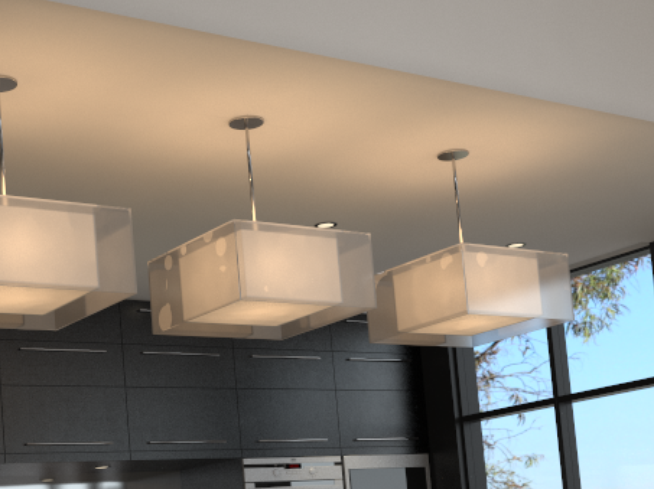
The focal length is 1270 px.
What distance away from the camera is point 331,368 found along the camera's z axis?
7.66 metres

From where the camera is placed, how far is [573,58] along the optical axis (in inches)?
185

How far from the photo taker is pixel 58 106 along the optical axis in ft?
13.6

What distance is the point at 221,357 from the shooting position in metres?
7.20

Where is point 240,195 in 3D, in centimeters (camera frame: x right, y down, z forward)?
(-35, -20, 528)

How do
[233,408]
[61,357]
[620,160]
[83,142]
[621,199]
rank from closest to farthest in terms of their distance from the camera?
[83,142]
[620,160]
[621,199]
[61,357]
[233,408]

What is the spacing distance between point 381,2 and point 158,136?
0.90 m

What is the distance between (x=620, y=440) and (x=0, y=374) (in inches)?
131

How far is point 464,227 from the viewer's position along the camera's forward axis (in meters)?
6.13

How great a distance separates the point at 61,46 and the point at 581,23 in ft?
6.47

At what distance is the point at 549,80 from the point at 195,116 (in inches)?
48.5

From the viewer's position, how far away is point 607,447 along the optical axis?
701 centimetres

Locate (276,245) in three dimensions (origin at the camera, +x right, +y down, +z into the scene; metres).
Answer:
(-0.16, 0.01, 4.05)

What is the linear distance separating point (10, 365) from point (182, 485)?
1635 mm

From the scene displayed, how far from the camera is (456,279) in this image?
14.9 ft

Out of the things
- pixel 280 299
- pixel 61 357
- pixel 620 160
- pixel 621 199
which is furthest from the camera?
pixel 61 357

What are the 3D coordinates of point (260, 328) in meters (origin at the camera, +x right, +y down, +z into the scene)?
(-0.24, 0.30, 4.60)

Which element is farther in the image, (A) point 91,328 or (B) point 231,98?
(A) point 91,328

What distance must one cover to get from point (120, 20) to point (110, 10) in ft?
0.19

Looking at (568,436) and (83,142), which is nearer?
(83,142)

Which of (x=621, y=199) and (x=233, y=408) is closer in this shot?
(x=621, y=199)

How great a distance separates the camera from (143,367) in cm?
687

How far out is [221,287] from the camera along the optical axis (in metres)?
4.00
